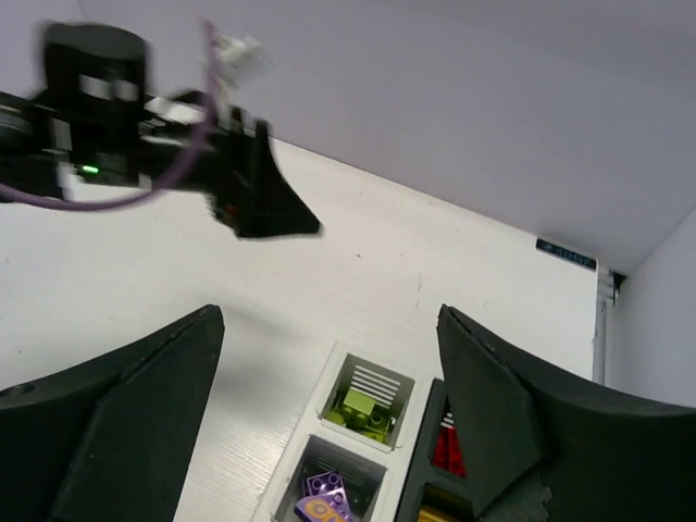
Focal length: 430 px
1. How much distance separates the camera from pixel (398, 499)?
35.8 cm
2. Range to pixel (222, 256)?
67.8 cm
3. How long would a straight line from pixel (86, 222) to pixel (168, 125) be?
44.4 cm
